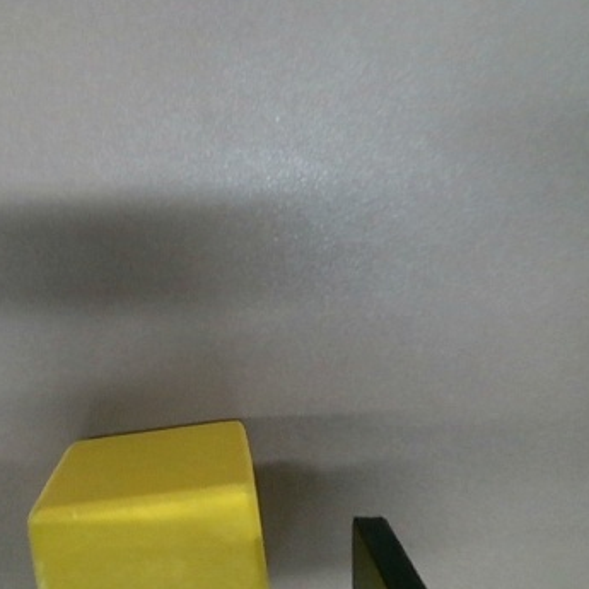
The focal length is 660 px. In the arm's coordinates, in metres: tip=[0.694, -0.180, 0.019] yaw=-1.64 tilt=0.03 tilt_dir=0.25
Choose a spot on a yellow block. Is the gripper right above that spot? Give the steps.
Yellow block: pixel (142, 523)
Where the gripper would land: (158, 531)
Error right in the image ≈ -0.001 m
Error up in the image ≈ 0.013 m
Image right, in the arm's axes = (cos(yaw), sin(yaw)) = (cos(-1.64), sin(-1.64)) = (-0.069, -0.998)
Image up, in the arm's axes = (-sin(yaw), cos(yaw)) = (0.998, -0.069)
Move = error right * image right + error up * image up = -0.001 * (-0.069, -0.998) + 0.013 * (0.998, -0.069) = (0.013, 0.000) m
Target = tip + move = (0.694, -0.180) + (0.013, 0.000) = (0.707, -0.180) m
Distance to move = sqrt(0.013^2 + 0.000^2) = 0.013 m
Lined up (within 0.02 m)? 0.013 < 0.02, so yes
